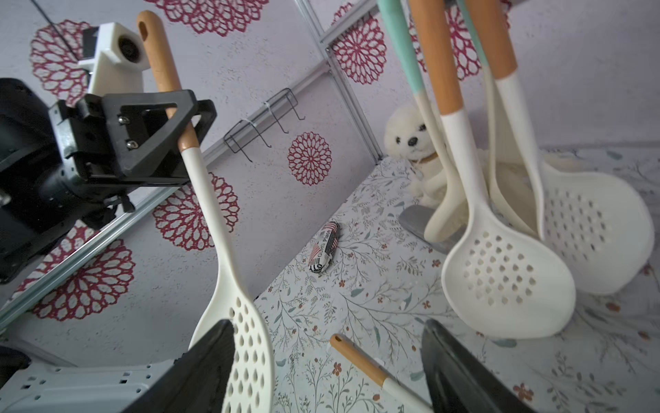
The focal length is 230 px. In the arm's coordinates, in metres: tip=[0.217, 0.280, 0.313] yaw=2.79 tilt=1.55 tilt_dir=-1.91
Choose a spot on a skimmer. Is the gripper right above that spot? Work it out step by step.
Skimmer: pixel (217, 228)
Going straight down, the gripper lands: below the image
Error right in the image ≈ -0.080 m
Error up in the image ≈ 0.089 m
Image right, in the arm's axes = (cos(yaw), sin(yaw)) = (cos(2.79), sin(2.79)) = (-0.939, 0.344)
Image up, in the arm's axes = (-sin(yaw), cos(yaw)) = (-0.344, -0.939)
Move = error right × image right + error up × image up = -0.080 × (-0.939, 0.344) + 0.089 × (-0.344, -0.939) = (0.045, -0.111) m
Goal = tip + move = (0.217, 0.280) + (0.045, -0.111) = (0.262, 0.169) m
Distance to move = √(0.045² + (-0.111)²) = 0.120 m
Lined up (within 0.02 m)? 0.120 ≥ 0.02, so no
